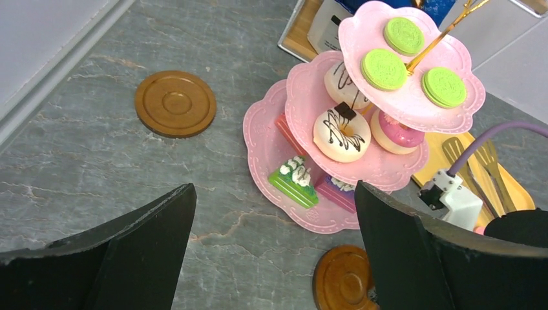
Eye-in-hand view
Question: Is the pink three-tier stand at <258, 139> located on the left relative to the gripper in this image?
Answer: Yes

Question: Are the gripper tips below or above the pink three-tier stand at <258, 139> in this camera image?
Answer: Below

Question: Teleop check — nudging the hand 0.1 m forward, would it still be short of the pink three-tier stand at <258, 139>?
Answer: Yes

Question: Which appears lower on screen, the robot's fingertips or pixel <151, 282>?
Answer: Pixel <151, 282>

